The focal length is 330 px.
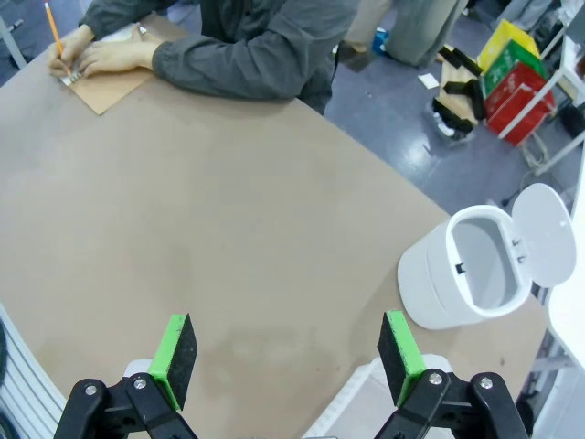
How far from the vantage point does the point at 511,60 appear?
1583 mm

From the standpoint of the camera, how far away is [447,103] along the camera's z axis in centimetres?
168.3

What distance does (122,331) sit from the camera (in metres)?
0.383

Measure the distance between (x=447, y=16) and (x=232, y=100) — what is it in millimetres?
1632

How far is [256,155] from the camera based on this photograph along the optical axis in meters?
0.499

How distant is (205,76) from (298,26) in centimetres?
16.7

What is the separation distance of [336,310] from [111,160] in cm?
41.1

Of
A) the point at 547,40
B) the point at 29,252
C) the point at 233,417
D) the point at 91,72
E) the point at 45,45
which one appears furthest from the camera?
the point at 547,40

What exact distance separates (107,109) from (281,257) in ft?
1.334

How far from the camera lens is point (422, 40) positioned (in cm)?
164.6

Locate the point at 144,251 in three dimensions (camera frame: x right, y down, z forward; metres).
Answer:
(-0.203, 0.032, 0.425)

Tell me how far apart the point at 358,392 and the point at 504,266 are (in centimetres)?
25.9

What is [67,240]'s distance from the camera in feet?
1.353

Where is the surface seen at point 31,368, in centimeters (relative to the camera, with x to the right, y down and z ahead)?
(-38.7, 20.6, 34.8)

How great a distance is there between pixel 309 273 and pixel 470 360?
0.281m

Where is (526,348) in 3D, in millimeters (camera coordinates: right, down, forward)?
(395, 203, 435)

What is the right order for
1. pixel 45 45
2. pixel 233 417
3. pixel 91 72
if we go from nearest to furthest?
pixel 233 417 < pixel 91 72 < pixel 45 45

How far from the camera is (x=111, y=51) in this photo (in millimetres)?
503

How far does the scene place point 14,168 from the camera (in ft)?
1.436

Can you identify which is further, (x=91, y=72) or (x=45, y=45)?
(x=45, y=45)

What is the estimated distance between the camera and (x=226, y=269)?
0.432 m

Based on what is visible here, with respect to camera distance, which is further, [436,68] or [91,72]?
[436,68]

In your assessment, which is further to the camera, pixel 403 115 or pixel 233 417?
pixel 403 115
